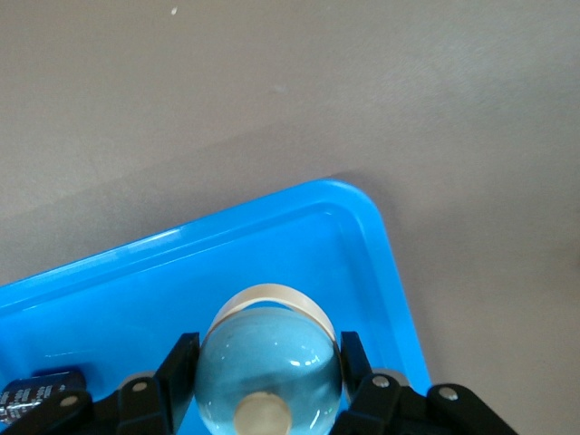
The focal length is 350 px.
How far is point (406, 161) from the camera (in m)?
0.236
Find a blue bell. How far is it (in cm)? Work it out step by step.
Location: (269, 362)
Edges: (198, 359), (340, 359)
Size in pixels = 340 − 198 = 142 px
True size ≈ 5.6 cm
Distance from the camera = focal length × true size ÷ size in pixels = 350 × 5.6 ÷ 142 = 13.8 cm
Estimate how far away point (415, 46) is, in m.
0.224
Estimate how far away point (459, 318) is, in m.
0.256
